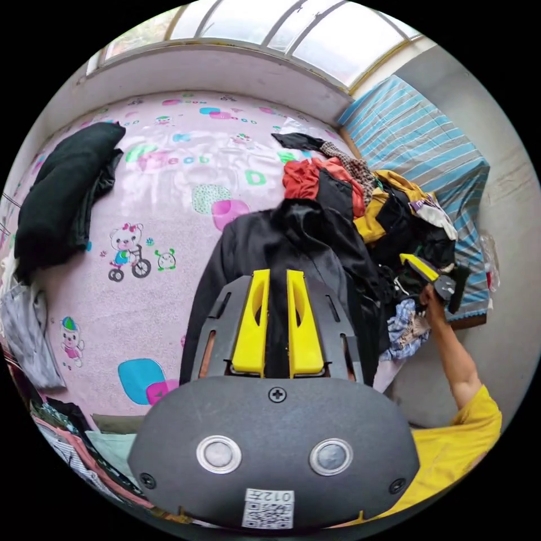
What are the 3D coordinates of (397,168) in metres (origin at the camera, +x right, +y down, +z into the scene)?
(0.991, -0.838, 0.842)

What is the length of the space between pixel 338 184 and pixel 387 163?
78.0cm

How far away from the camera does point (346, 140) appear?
1217 mm

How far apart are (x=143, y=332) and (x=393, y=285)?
101.5cm

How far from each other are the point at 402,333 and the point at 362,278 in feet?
1.455

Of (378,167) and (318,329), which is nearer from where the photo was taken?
(318,329)

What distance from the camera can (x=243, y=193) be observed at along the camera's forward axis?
539 mm

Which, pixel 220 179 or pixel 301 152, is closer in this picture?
pixel 220 179

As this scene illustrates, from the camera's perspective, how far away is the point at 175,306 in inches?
14.38

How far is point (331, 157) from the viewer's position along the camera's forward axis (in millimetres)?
867

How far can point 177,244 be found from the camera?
0.405m

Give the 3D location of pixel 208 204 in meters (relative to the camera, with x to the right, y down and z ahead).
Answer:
(-0.213, -0.232, 0.472)

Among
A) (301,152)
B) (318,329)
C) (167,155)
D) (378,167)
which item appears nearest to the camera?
(318,329)

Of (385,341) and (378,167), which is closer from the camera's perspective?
(385,341)

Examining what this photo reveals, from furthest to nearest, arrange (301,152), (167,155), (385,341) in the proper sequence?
(301,152) > (385,341) > (167,155)

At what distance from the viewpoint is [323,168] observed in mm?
724

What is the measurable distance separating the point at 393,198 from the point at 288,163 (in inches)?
22.00

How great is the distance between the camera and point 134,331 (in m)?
0.302

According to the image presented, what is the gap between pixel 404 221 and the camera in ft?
2.054

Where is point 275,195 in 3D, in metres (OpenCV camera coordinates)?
(0.014, -0.324, 0.600)

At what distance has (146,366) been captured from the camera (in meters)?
0.290

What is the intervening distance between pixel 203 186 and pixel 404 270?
3.367ft

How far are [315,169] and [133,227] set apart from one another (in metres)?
0.750
